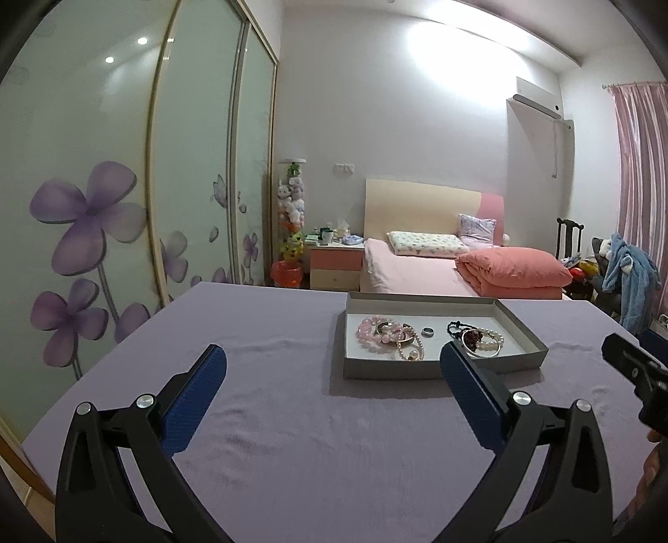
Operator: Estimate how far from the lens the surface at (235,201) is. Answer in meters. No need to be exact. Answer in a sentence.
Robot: Looking through the camera, the surface at (235,201) is about 1.49 m away.
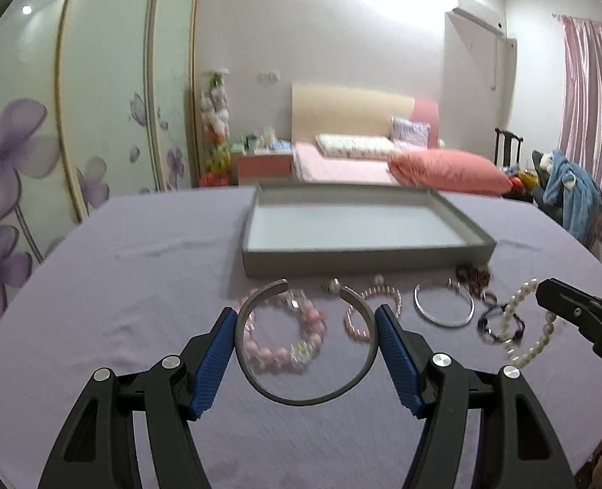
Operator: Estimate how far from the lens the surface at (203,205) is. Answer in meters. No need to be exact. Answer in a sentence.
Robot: Looking through the camera, the surface at (203,205) is about 0.41 m away.
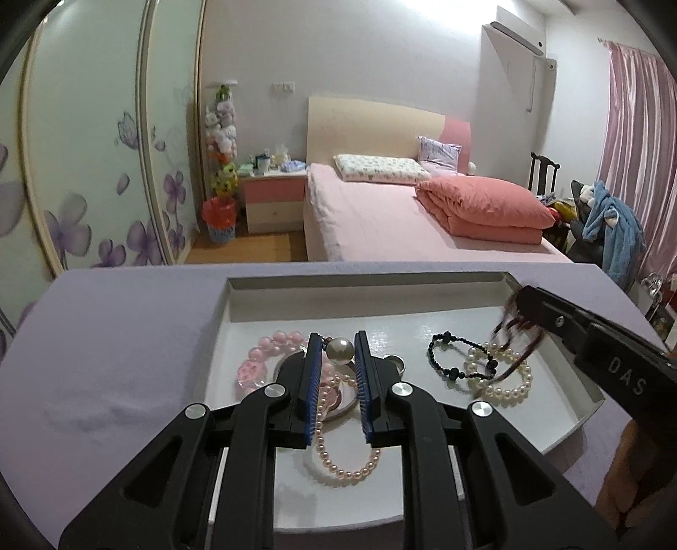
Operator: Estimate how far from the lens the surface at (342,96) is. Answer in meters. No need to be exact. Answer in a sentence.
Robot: Looking through the camera, the surface at (342,96) is about 1.68 m away.
